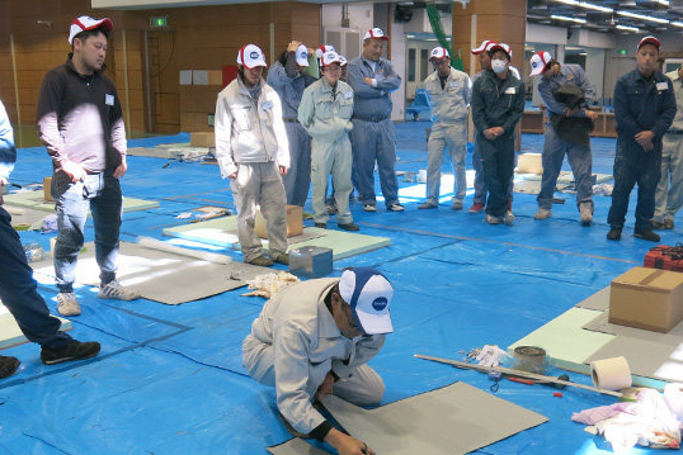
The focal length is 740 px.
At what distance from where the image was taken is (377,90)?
744 centimetres

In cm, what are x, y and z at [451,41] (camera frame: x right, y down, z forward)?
(194, -329, 1304)

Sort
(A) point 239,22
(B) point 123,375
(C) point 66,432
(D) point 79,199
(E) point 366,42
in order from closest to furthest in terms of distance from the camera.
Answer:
(C) point 66,432 → (B) point 123,375 → (D) point 79,199 → (E) point 366,42 → (A) point 239,22

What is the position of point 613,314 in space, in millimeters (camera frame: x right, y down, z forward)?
(1594, 513, 4303)

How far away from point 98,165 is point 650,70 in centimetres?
438

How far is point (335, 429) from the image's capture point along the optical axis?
287 cm

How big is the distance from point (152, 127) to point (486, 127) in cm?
1188

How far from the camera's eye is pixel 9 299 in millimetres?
3626

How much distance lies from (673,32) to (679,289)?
2941 centimetres

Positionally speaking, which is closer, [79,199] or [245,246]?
[79,199]

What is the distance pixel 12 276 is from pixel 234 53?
12.3 m

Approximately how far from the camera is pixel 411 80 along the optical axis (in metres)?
23.4

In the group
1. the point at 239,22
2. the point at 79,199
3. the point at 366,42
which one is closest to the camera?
the point at 79,199

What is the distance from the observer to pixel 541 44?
2899 centimetres

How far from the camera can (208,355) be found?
3942 mm

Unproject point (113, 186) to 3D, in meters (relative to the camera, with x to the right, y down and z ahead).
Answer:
(-1.42, -0.25, 4.60)

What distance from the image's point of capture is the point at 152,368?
379 cm

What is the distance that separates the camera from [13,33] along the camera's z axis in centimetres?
1907

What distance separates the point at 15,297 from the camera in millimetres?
3619

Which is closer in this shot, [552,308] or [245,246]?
[552,308]

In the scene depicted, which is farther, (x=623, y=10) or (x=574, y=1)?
(x=623, y=10)

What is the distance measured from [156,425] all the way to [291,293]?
856mm

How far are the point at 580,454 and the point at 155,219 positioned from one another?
5.59 meters
